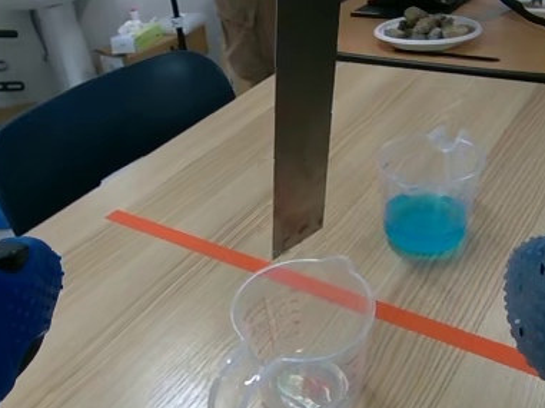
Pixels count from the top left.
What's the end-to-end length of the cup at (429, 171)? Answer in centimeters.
Approximately 11.9 centimeters.
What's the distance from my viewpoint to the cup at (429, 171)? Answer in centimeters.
Approximately 55.0 centimeters.
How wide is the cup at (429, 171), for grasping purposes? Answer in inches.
Approximately 3.1 inches.
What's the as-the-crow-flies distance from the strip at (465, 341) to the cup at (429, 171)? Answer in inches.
Approximately 7.4 inches.
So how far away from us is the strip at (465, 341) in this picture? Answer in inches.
Approximately 17.1 inches.
